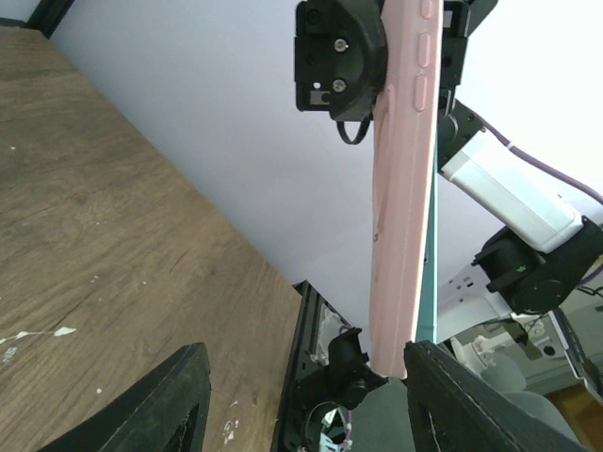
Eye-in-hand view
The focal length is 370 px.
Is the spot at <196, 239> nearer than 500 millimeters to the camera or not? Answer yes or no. No
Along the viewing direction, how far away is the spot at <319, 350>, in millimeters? Approximately 721 millimeters
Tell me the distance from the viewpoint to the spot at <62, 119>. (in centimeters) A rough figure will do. Approximately 56 centimeters
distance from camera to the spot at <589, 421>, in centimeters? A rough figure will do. Approximately 306 centimeters
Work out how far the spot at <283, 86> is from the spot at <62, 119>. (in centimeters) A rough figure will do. Approximately 38 centimeters
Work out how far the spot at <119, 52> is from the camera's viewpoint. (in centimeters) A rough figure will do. Approximately 71 centimeters
